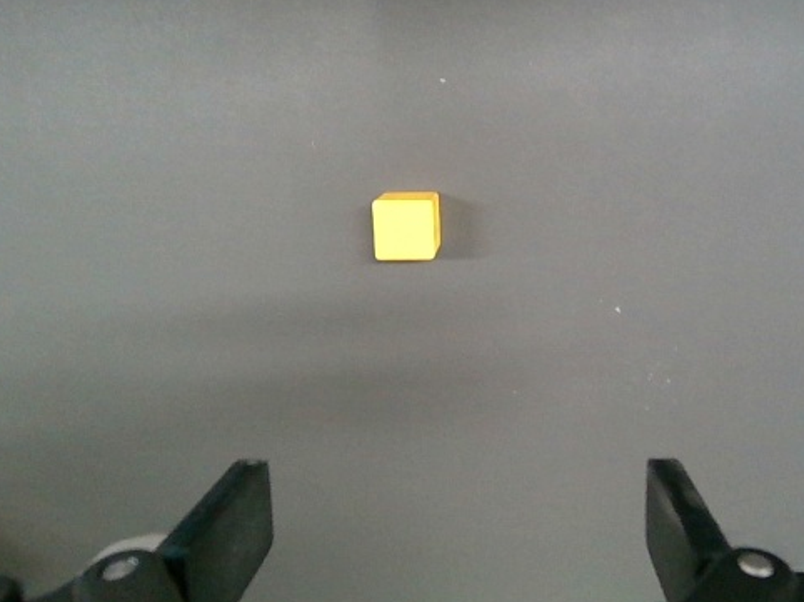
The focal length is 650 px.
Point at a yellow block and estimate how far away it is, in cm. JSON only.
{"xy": [404, 214], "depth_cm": 51.4}
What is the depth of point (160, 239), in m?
0.593
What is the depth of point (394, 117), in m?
0.565
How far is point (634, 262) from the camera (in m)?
0.587
